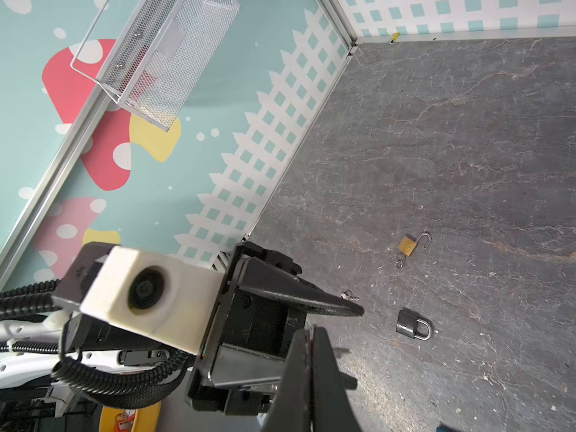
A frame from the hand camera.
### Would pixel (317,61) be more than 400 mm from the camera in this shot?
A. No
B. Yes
B

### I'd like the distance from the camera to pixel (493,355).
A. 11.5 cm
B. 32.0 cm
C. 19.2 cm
B

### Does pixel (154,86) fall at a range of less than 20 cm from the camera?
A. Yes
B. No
B

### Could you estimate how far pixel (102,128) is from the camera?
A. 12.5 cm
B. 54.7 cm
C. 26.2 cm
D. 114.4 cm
B

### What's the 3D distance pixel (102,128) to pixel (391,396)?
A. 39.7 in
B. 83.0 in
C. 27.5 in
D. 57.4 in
C

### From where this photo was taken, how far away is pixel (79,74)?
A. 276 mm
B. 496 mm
B

